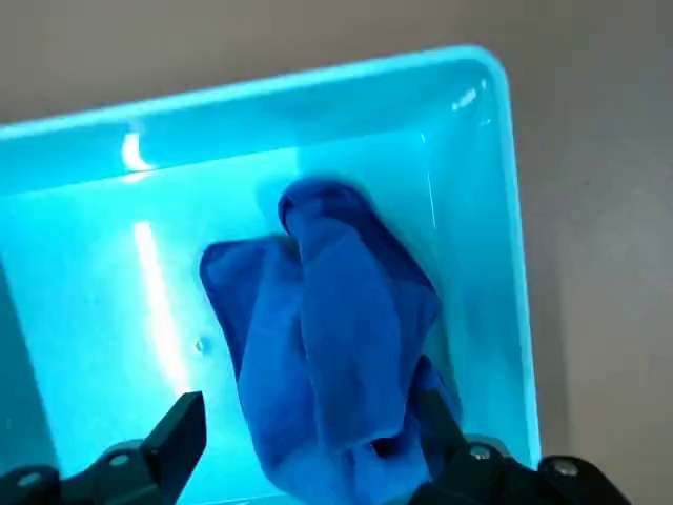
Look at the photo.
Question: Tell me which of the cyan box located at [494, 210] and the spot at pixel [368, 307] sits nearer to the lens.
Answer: cyan box located at [494, 210]

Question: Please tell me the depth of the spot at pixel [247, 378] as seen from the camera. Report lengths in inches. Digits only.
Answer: 8.6

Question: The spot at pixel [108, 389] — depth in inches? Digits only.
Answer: 10.2

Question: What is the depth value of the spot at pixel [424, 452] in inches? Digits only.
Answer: 5.1

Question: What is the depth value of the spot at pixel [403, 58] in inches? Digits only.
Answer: 5.3

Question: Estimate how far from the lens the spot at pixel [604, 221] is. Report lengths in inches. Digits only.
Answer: 9.6

